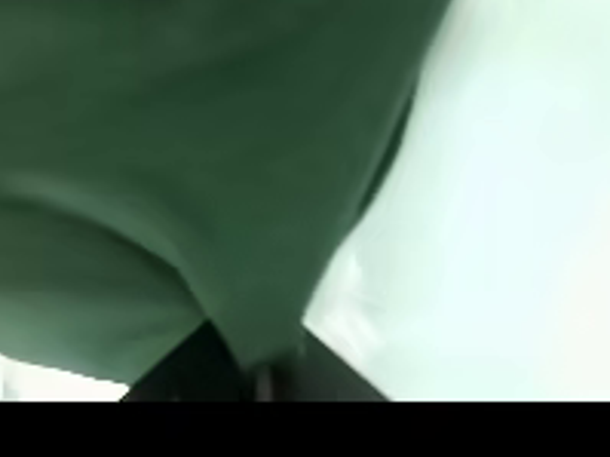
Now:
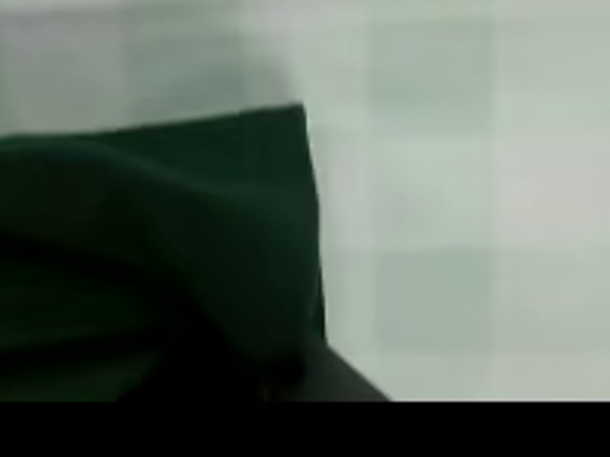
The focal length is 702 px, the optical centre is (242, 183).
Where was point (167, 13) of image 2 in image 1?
out of view
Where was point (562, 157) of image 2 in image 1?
out of view
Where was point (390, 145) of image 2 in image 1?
out of view
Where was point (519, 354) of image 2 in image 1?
out of view
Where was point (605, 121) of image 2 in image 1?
out of view
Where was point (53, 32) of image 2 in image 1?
out of view
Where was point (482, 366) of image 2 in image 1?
out of view
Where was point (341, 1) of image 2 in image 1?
out of view
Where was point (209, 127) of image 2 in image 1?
out of view
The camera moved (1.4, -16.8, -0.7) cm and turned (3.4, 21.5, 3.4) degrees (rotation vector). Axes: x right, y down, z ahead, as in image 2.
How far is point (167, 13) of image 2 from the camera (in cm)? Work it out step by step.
Match in image 1: out of view, so can't triangulate
Depth by eye ≈ 23.5 cm
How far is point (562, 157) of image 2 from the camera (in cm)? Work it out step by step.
Match in image 1: out of view, so can't triangulate
Depth by eye ≈ 23.3 cm
